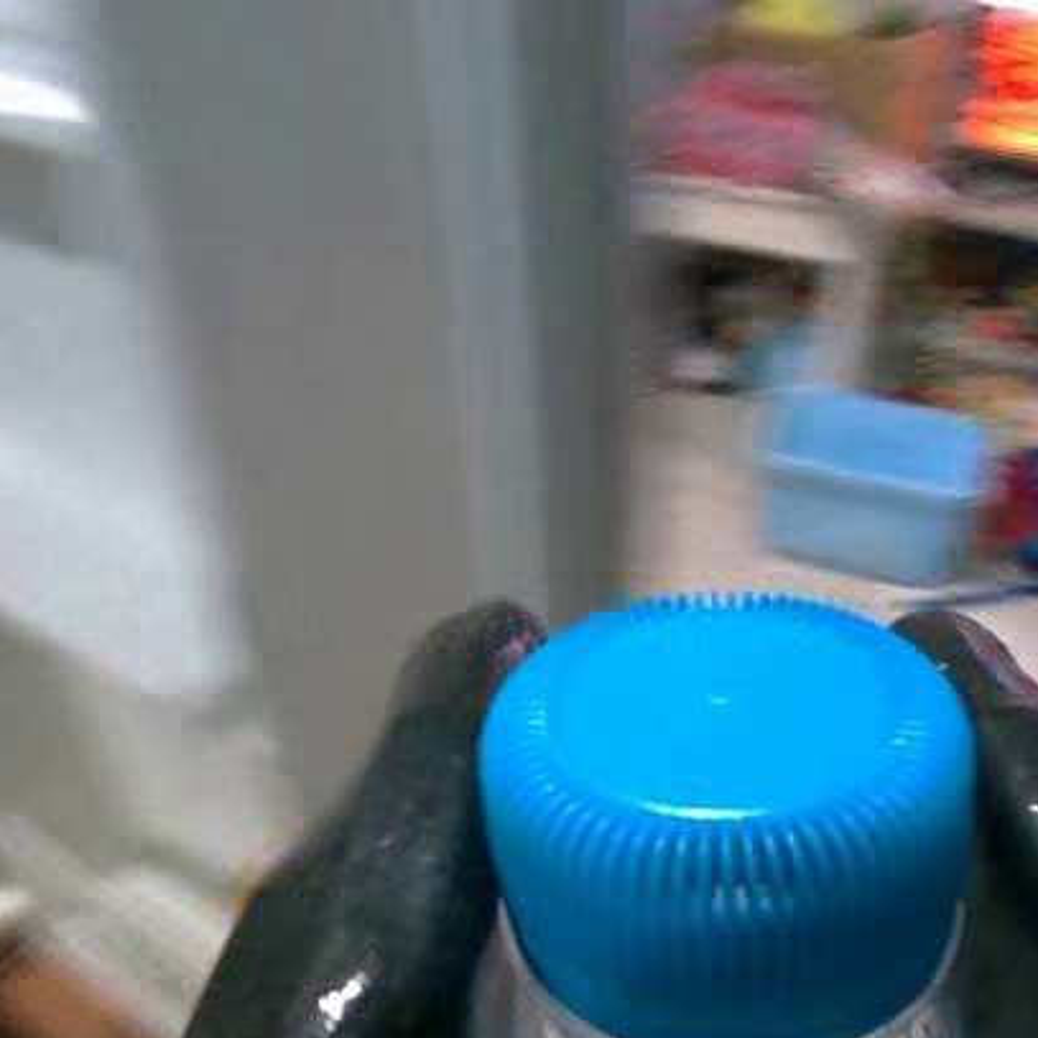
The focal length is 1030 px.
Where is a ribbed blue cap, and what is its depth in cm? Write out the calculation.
Position in the image: (728, 802)
Opposite edges: (488, 830), (970, 830)
Size in the image = 970 - 488 = 482 px
Actual size: about 3.1 cm
Depth = focal length * actual size / size in the image = 1030 * 3.1 / 482 = 6.6 cm
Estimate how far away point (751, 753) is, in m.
0.065
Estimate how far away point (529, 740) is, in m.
0.067
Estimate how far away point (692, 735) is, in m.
0.066
